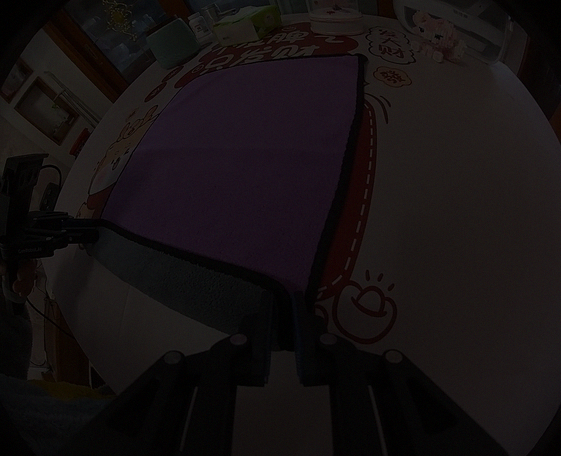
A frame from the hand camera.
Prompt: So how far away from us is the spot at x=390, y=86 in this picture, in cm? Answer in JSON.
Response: {"value_cm": 17.5}

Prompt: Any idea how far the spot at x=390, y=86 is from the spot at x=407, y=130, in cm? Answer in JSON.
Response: {"value_cm": 7.9}

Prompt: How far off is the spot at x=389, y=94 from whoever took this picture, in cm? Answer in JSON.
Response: {"value_cm": 17.1}

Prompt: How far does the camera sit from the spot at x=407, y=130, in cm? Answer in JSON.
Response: {"value_cm": 15.4}

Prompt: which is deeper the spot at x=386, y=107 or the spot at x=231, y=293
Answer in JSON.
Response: {"value": "spot at x=386, y=107"}

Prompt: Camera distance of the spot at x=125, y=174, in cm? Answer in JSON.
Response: {"value_cm": 22.6}

